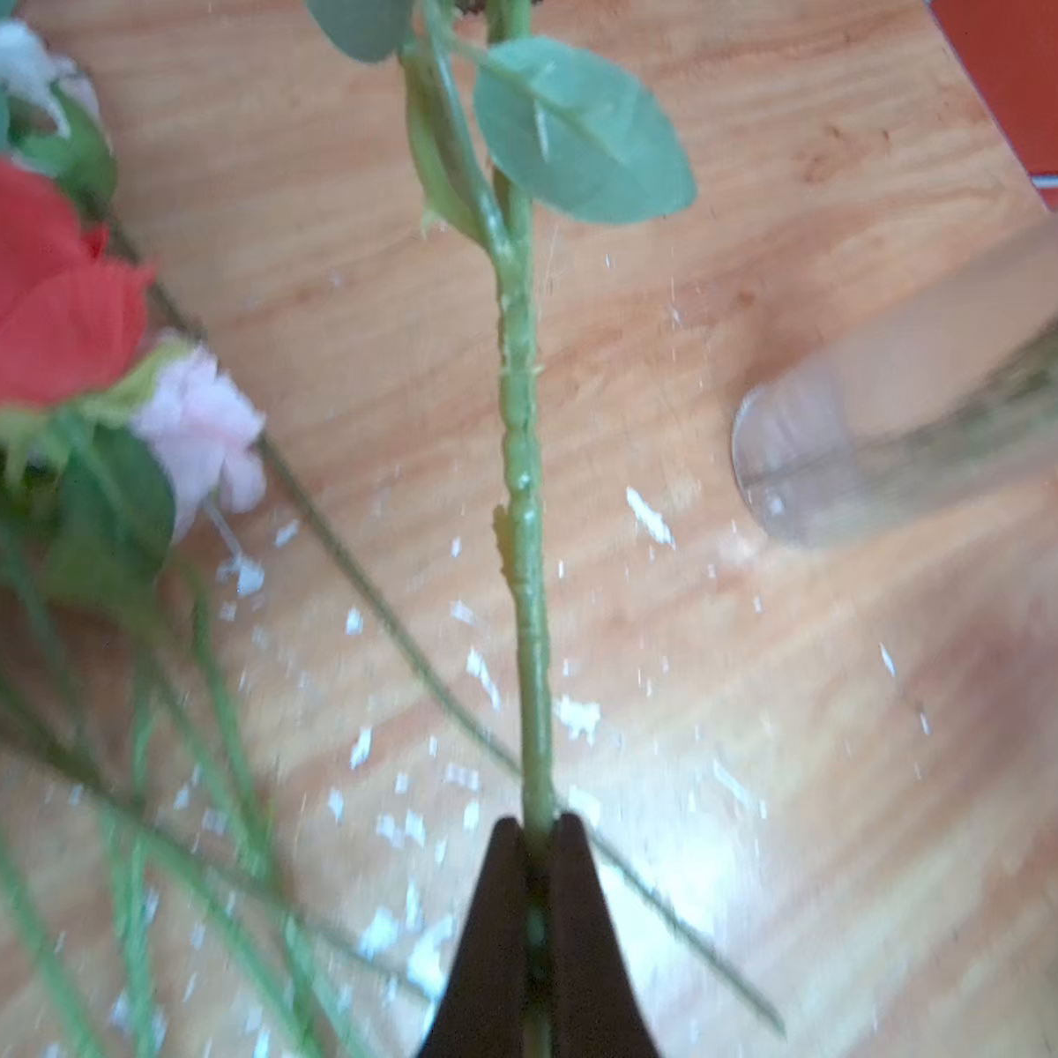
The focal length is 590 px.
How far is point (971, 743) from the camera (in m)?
0.297
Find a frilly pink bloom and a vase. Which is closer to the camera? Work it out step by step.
Frilly pink bloom: at (197, 424), depth ~ 20.2 cm
Vase: at (850, 435), depth ~ 24.3 cm
Depths: 20.2 < 24.3
Answer: frilly pink bloom
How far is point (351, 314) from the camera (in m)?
0.267
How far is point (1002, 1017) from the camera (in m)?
0.268
